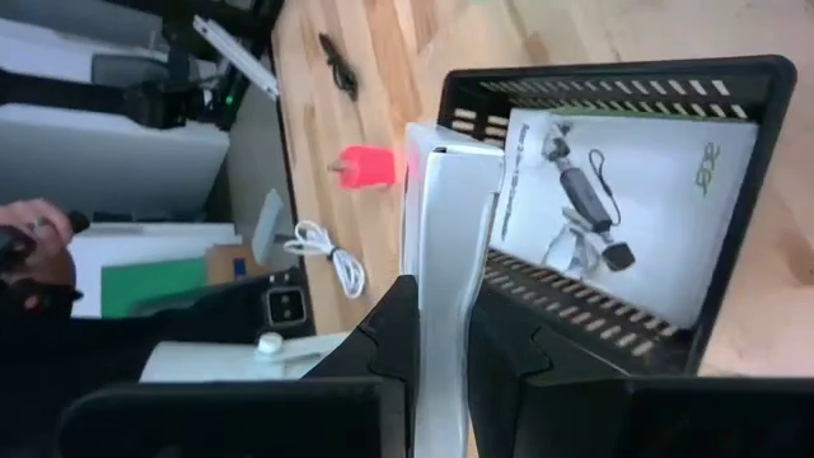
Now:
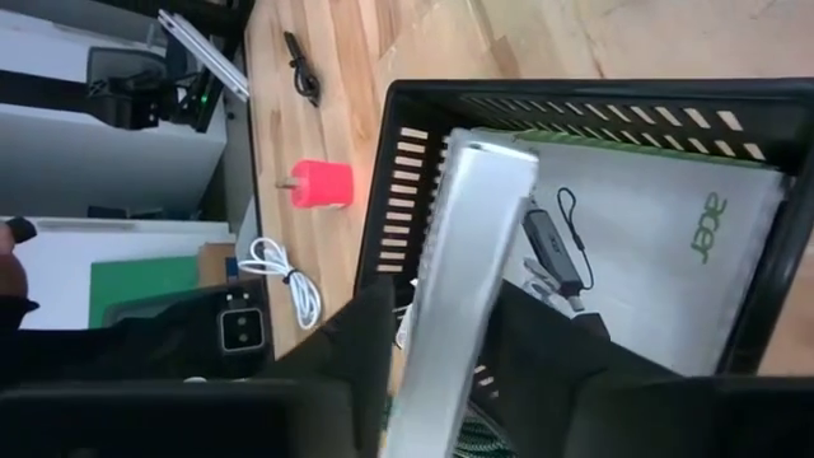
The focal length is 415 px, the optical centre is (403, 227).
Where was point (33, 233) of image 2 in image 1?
[86, 224]
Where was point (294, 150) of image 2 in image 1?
[331, 141]
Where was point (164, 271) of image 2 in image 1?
[173, 273]
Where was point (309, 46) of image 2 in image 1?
[344, 46]
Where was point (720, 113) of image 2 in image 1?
[714, 82]
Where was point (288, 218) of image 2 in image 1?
[326, 202]
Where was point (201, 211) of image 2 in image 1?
[206, 214]
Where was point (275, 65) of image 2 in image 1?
[307, 64]
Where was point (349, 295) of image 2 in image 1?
[392, 266]
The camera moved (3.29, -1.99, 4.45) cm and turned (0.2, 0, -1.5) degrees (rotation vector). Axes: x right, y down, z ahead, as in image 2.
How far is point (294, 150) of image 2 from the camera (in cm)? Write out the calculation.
Match in image 1: (331, 141)
Lens distortion: small
With the camera's turn undone = (331, 141) rotated by (-0.2, 0, 1.5) degrees = (333, 141)
Shift in x = 333 − 294 = 39 px
Pixels from centre = 333 − 403 = -70 px
Depth = (focal length × move right − pixels from centre × move ahead) ÷ shift = (415 × 3.29 − (-70) × 4.45) ÷ 39 = (1365.35 − (-311.5)) ÷ 39 = 1676.85 ÷ 39 = 43.0 cm
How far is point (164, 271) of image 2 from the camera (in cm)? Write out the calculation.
Match in image 1: (173, 273)
Lens distortion: small
With the camera's turn undone = (173, 273) rotated by (-0.2, 0, 1.5) degrees = (172, 268)
Shift in x = 172 − 164 = 8 px, too small to triangulate
Estimated depth ≈ 325.3 cm
